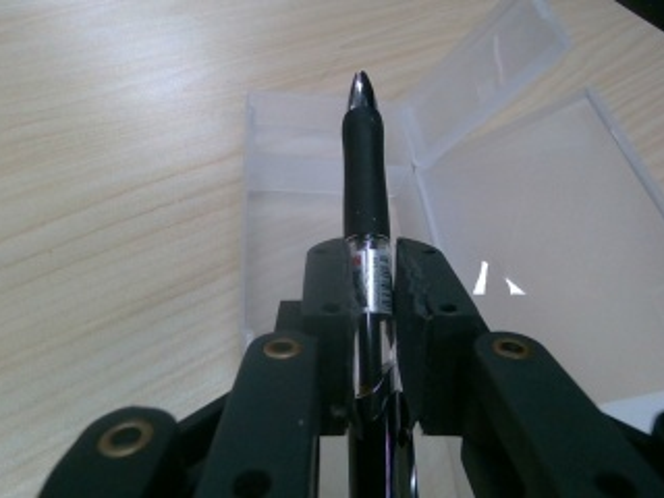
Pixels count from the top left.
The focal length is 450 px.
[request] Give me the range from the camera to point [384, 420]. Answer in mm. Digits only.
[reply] 82
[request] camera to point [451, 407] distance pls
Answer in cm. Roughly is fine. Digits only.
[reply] 8
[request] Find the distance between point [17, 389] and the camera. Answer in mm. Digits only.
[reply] 136
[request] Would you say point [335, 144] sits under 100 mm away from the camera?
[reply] Nope.
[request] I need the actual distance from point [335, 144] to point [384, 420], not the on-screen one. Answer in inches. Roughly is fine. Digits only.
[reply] 6
